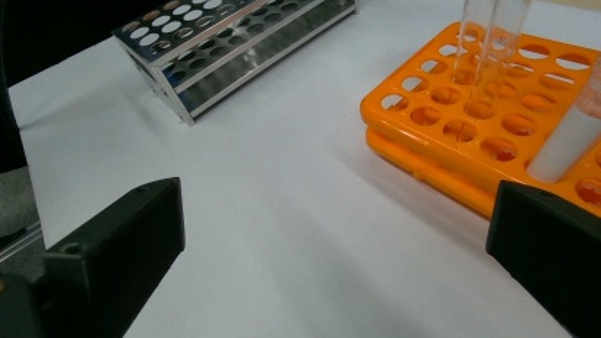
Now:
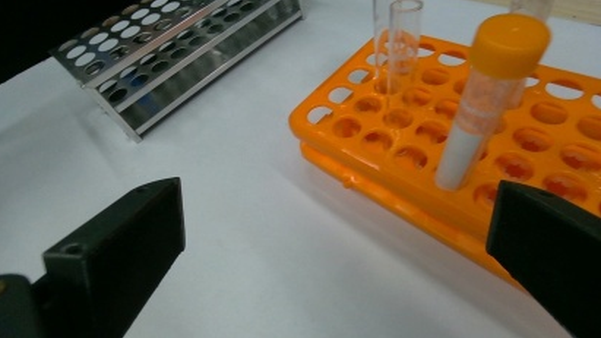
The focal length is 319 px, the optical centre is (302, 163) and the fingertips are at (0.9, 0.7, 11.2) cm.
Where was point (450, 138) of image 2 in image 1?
[564, 124]
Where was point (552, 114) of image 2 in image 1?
out of view
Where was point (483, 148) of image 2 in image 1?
out of view
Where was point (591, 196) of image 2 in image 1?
out of view
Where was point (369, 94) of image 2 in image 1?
[445, 84]
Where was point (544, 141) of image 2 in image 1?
out of view
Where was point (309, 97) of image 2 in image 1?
[381, 84]
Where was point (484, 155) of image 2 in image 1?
[594, 147]
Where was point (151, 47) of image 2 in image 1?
[214, 30]
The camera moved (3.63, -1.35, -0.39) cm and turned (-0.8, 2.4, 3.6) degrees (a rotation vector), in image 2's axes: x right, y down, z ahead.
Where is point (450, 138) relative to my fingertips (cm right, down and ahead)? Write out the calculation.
Same point in image 1: (564, 124)
Lens distortion: small
Without the rotation = (564, 124) rotated by (0.8, -2.4, -3.6) degrees = (540, 105)
Shift in x = 540 - 450 = 90 px
Pixels from centre = 540 - 302 = 238 px
Depth = (focal length × move right - pixels from centre × move ahead) / shift = (319 × 3.63 - 238 × (-0.39)) / 90 = (1157.97 - (-92.82)) / 90 = 1250.79 / 90 = 13.9 cm
Right of the camera = (x - centre x) × depth / focal length = (450 - 302) × 13.9 / 319 = 6.4 cm
Down from the camera = (y - centre y) × depth / focal length = (138 - 163) × 13.9 / 319 = -1.1 cm
Offset = (right, down, depth) - fingertips = (6.4, -1.1, 13.9) - (0.9, 0.7, 11.2) = (5.5, -1.8, 2.7) cm
Between the fingers? no
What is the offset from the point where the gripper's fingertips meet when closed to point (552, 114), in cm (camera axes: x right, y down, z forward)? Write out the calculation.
Same point in image 1: out of view, so can't triangulate
Depth ≈ 18.0 cm
Right of the camera = (x - centre x) × depth / focal length = (552 - 302) × 18.0 / 319 = 14.1 cm
Down from the camera = (y - centre y) × depth / focal length = (114 - 163) × 18.0 / 319 = -2.8 cm
Offset = (right, down, depth) - fingertips = (14.1, -2.8, 18.0) - (0.9, 0.7, 11.2) = (13.2, -3.5, 6.8) cm
Between the fingers? no
